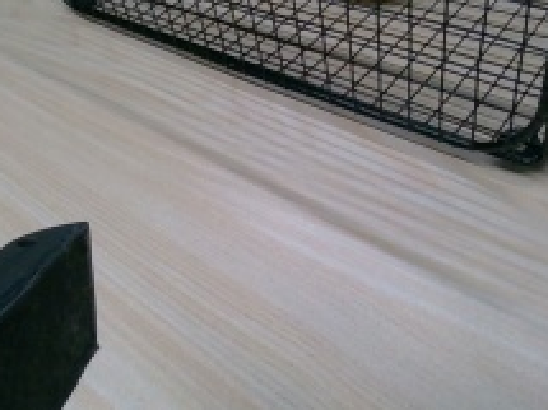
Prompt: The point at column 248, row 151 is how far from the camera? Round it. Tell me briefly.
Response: Estimated at 24 cm.

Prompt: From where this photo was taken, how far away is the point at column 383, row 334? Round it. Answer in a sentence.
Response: The depth is 17 cm.

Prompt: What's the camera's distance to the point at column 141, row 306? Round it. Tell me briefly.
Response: Estimated at 20 cm.

